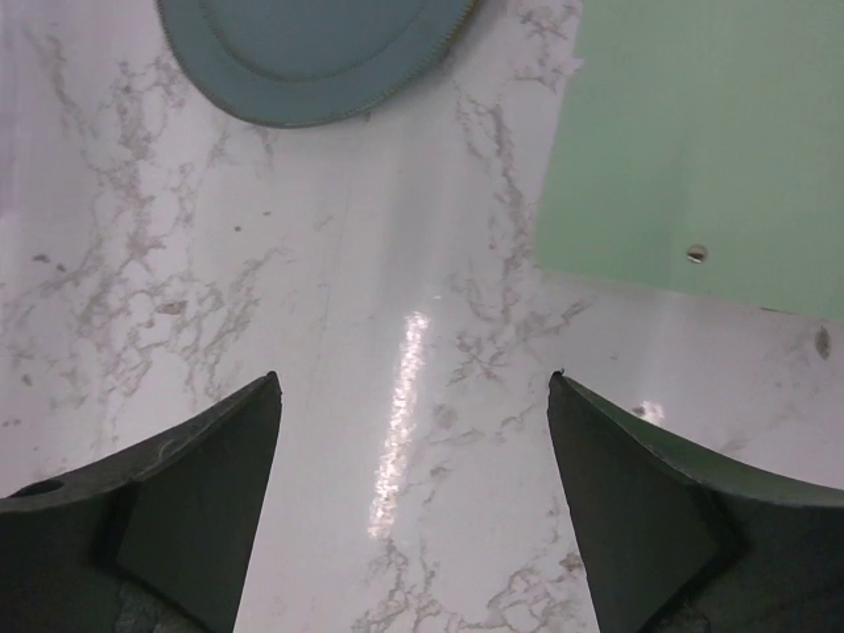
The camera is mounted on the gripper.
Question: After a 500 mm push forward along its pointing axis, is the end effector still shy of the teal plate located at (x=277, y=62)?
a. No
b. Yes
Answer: a

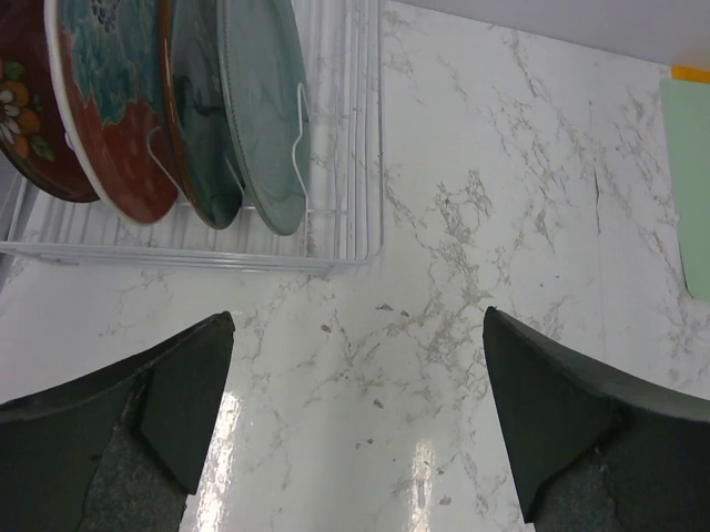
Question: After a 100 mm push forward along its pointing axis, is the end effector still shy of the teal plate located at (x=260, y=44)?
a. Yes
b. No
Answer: a

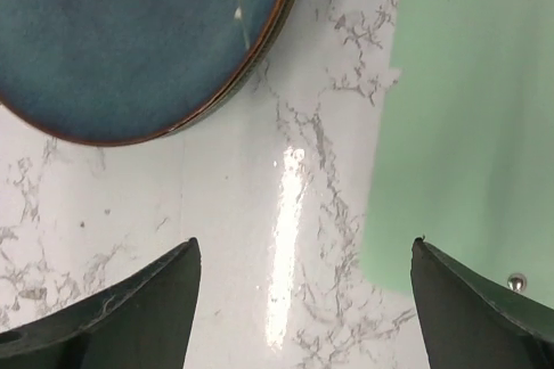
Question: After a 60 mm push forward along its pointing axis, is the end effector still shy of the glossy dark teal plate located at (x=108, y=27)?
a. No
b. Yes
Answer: b

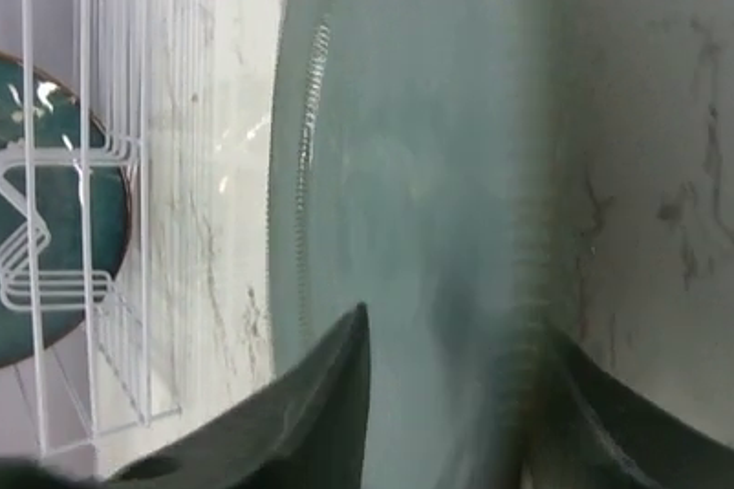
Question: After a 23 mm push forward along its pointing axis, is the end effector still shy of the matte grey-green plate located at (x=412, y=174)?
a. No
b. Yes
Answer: b

